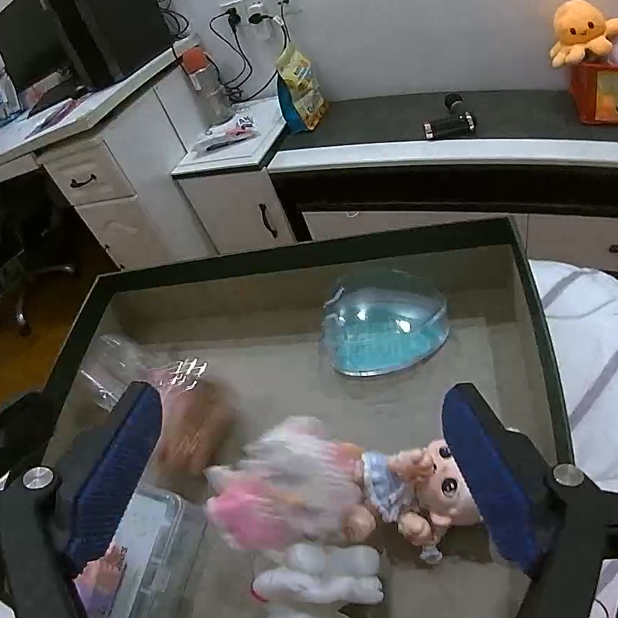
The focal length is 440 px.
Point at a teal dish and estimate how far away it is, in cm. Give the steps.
Location: (384, 319)
Opposite edges: (322, 326), (447, 318)
Size in the image = √((447 − 322)² + (326 − 318)²) = 125 px
True size ≈ 7.1 cm
Depth = focal length × true size ÷ size in the image = 440 × 7.1 ÷ 125 = 25.0 cm
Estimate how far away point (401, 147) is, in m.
0.972
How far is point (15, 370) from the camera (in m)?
1.506
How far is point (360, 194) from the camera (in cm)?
106.2
